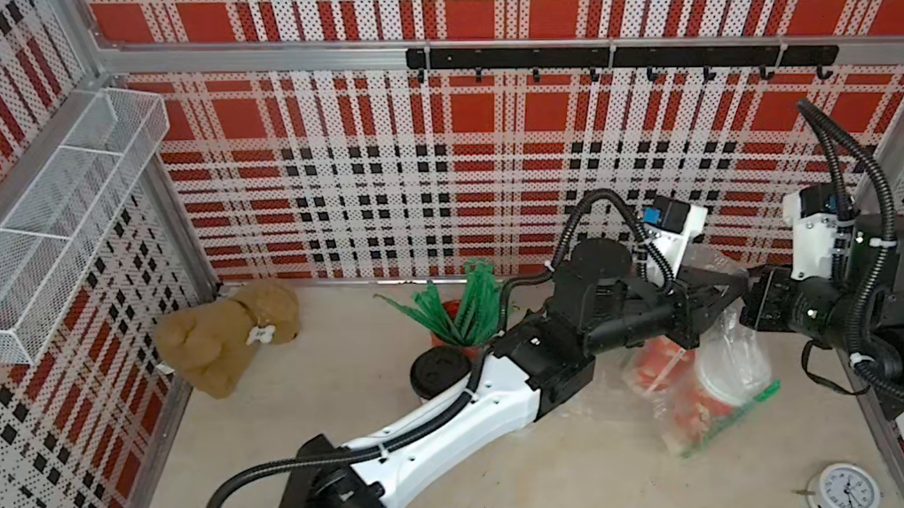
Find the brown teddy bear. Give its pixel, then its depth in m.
(210, 343), 0.985 m
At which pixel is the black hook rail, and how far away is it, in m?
(765, 56), 0.893 m
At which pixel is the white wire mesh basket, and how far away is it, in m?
(21, 284), 0.716 m
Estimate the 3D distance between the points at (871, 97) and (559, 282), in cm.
71.5
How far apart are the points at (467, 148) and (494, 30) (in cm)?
20.2
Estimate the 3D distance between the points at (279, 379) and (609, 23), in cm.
74.1
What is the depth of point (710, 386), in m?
0.745
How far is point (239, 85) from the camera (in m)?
0.970
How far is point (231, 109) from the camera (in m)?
0.991
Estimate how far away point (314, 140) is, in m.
1.044
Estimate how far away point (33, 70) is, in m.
0.807
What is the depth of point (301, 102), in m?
0.984
